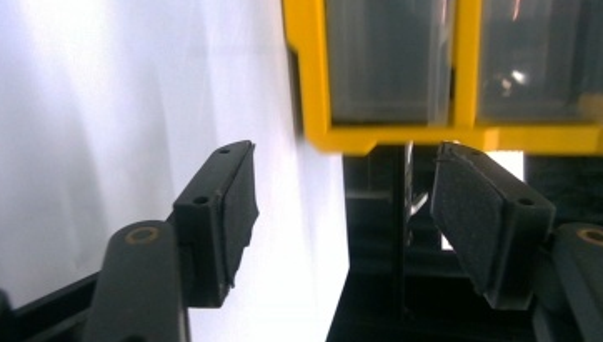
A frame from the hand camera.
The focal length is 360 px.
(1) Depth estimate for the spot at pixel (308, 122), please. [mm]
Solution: 251
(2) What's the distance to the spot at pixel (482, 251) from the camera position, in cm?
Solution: 8.2
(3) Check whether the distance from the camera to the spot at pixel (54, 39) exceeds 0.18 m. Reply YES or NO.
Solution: NO.
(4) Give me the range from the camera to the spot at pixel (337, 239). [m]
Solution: 0.407
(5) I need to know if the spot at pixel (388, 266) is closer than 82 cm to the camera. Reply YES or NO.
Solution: NO.
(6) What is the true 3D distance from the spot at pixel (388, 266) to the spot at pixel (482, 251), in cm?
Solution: 127.5
